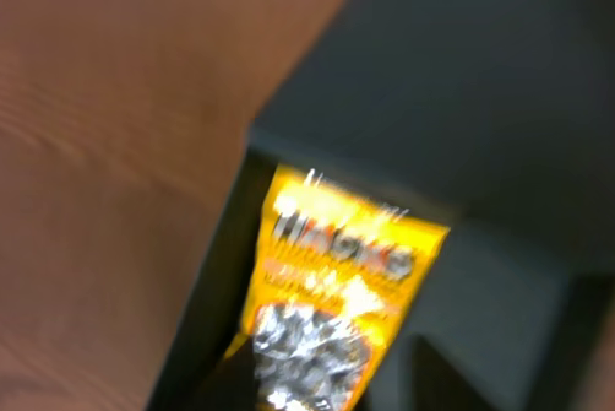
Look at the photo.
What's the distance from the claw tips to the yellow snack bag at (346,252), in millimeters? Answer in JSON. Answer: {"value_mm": 157}
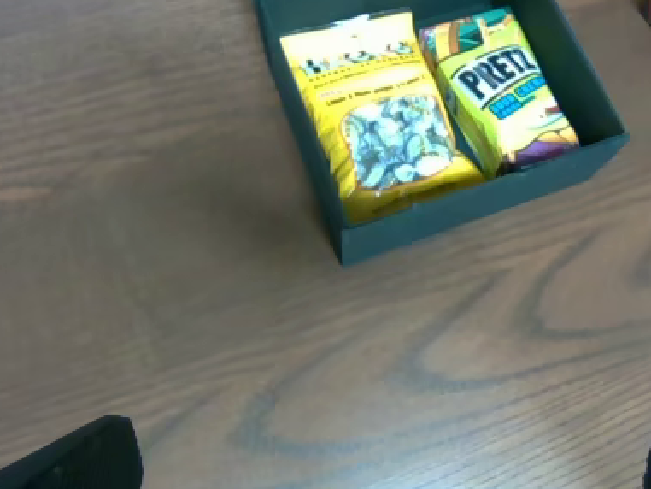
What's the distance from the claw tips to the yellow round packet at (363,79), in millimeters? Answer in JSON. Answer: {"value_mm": 353}
